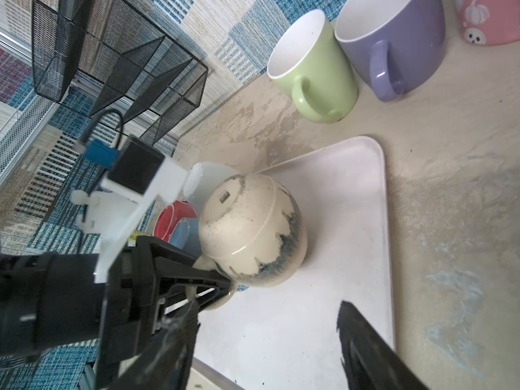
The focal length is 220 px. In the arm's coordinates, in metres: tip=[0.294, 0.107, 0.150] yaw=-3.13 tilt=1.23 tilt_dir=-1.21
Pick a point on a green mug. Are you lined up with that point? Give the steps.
Green mug: at (315, 73)
Where the gripper would land if it went straight down: (390, 338)
Error right in the picture ≈ 0.020 m (as if seen from straight overhead; perspective puts the point's pixel left of the landing spot)
Error up in the picture ≈ 0.228 m
Picture right, in the arm's axes = (cos(yaw), sin(yaw)) = (cos(-3.13), sin(-3.13)) = (-1.000, -0.012)
Picture up, in the arm's axes = (-sin(yaw), cos(yaw)) = (0.012, -1.000)
Move = error right × picture right + error up × picture up = 0.020 × (-1.000, -0.012) + 0.228 × (0.012, -1.000) = (-0.017, -0.228) m
Target = tip + move = (0.294, 0.107) + (-0.017, -0.228) = (0.277, -0.121) m
Distance to move = √((-0.017)² + (-0.228)²) = 0.229 m
Lined up (within 0.02 m)? 0.229 ≥ 0.02, so no
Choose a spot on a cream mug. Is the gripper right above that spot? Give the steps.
Cream mug: at (253, 230)
Where the gripper would land if it went straight down: (390, 338)
Error right in the picture ≈ -0.054 m
Error up in the picture ≈ 0.069 m
Picture right, in the arm's axes = (cos(yaw), sin(yaw)) = (cos(-3.13), sin(-3.13)) = (-1.000, -0.012)
Picture up, in the arm's axes = (-sin(yaw), cos(yaw)) = (0.012, -1.000)
Move = error right × picture right + error up × picture up = -0.054 × (-1.000, -0.012) + 0.069 × (0.012, -1.000) = (0.055, -0.068) m
Target = tip + move = (0.294, 0.107) + (0.055, -0.068) = (0.349, 0.039) m
Distance to move = √(0.055² + (-0.068)²) = 0.087 m
Lined up (within 0.02 m)? 0.087 ≥ 0.02, so no
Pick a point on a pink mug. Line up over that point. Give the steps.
Pink mug: at (503, 18)
Where the gripper would land if it went straight down: (390, 338)
Error right in the picture ≈ 0.159 m
Error up in the picture ≈ 0.193 m
Picture right, in the arm's axes = (cos(yaw), sin(yaw)) = (cos(-3.13), sin(-3.13)) = (-1.000, -0.012)
Picture up, in the arm's axes = (-sin(yaw), cos(yaw)) = (0.012, -1.000)
Move = error right × picture right + error up × picture up = 0.159 × (-1.000, -0.012) + 0.193 × (0.012, -1.000) = (-0.157, -0.195) m
Target = tip + move = (0.294, 0.107) + (-0.157, -0.195) = (0.137, -0.088) m
Distance to move = √((-0.157)² + (-0.195)²) = 0.250 m
Lined up before the move (within 0.02 m)? 0.250 ≥ 0.02, so no
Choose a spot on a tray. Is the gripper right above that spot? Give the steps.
Tray: at (349, 199)
Where the gripper would land if it went straight down: (390, 338)
Error right in the picture ≈ -0.005 m
Error up in the picture ≈ 0.121 m
Picture right, in the arm's axes = (cos(yaw), sin(yaw)) = (cos(-3.13), sin(-3.13)) = (-1.000, -0.012)
Picture up, in the arm's axes = (-sin(yaw), cos(yaw)) = (0.012, -1.000)
Move = error right × picture right + error up × picture up = -0.005 × (-1.000, -0.012) + 0.121 × (0.012, -1.000) = (0.006, -0.121) m
Target = tip + move = (0.294, 0.107) + (0.006, -0.121) = (0.300, -0.014) m
Distance to move = √(0.006² + (-0.121)²) = 0.121 m
Lined up (within 0.02 m)? 0.121 ≥ 0.02, so no
